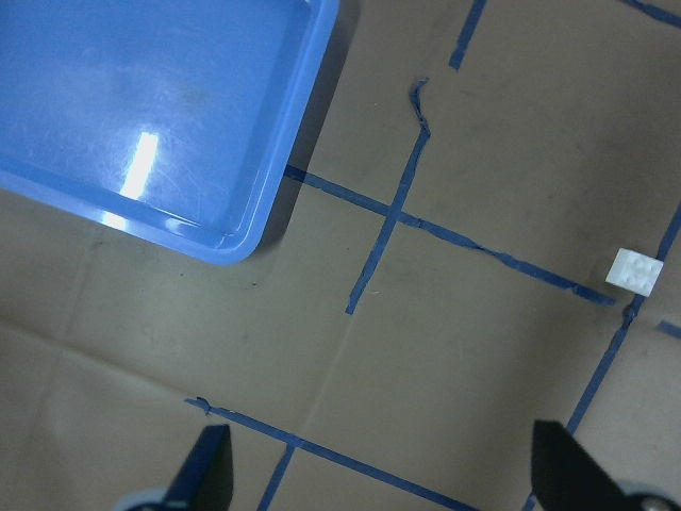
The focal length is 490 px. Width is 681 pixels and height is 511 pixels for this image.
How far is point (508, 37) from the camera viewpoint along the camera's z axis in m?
0.422

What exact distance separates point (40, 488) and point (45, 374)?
12.3cm

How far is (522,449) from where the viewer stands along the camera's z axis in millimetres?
477

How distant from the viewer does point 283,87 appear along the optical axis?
435 mm

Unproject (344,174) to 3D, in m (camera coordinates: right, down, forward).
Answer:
(0.001, -0.073, 0.443)

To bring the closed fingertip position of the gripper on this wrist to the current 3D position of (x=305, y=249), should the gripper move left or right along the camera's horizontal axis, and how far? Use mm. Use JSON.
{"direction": "left", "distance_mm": 46}

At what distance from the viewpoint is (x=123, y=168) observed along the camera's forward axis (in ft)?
1.473

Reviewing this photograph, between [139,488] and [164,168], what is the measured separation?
1.044 feet

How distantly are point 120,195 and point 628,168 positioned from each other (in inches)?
17.93

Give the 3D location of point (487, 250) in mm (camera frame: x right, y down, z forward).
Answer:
(132, -4, 450)

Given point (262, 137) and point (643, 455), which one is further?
point (643, 455)

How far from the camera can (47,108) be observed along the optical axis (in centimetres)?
44.3

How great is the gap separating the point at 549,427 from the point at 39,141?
47.9 centimetres

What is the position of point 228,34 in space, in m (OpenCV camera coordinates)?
(-0.099, -0.192, 0.429)

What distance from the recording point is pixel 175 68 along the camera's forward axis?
43.5cm

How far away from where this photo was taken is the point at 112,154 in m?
0.447

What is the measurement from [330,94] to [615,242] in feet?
0.943

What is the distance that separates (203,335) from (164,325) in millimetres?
39

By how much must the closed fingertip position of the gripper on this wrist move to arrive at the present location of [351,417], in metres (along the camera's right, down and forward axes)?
(-0.003, 0.099, 0.317)

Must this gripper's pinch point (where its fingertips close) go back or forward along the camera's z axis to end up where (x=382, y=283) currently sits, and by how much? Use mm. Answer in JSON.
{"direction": "forward", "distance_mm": 296}

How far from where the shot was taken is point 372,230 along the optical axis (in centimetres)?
45.0

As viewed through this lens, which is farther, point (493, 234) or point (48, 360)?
point (48, 360)

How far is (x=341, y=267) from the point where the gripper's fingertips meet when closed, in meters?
0.300

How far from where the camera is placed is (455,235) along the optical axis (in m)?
0.448

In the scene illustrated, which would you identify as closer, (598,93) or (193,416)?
(598,93)
